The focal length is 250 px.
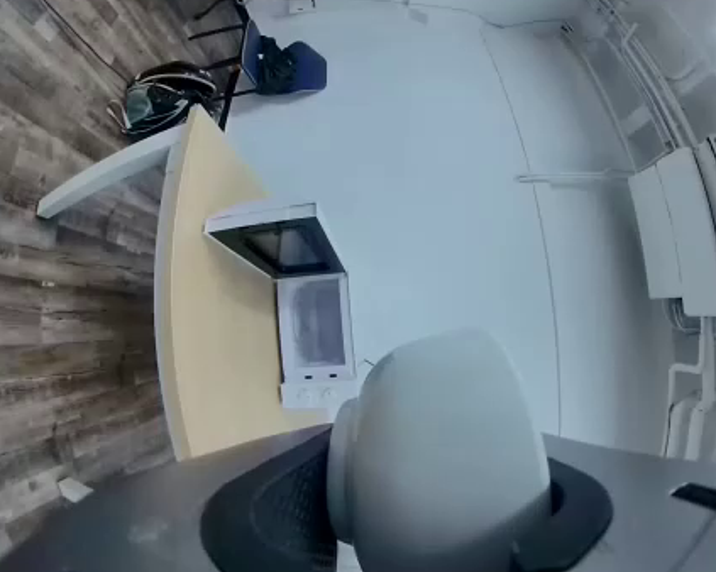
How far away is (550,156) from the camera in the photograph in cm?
129.7

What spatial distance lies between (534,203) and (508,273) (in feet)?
1.598

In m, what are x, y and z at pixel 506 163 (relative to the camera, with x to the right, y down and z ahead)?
(0.883, -0.771, 1.317)

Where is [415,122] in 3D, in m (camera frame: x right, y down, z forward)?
(0.320, -1.000, 1.386)

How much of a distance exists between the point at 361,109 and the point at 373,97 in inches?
4.93

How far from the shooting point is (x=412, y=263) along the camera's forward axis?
129.7 cm

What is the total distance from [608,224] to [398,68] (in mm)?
1800

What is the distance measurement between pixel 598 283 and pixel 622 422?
41.00 inches

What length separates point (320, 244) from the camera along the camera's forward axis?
57.6cm

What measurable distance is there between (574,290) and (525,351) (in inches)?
20.10

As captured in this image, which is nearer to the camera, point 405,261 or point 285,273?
point 285,273

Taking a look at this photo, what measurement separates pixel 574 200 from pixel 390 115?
130.3 cm

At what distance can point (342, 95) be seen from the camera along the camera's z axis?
1.445 meters

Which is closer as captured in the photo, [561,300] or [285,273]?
[285,273]

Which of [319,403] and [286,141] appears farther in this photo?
[286,141]

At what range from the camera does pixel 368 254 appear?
132.0 centimetres

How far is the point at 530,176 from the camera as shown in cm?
128.9

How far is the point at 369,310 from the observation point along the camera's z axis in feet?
4.226

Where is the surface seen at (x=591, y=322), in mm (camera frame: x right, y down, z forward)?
(1432, 216, 1176)

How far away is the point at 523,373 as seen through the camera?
118.7 centimetres

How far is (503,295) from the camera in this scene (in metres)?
1.241
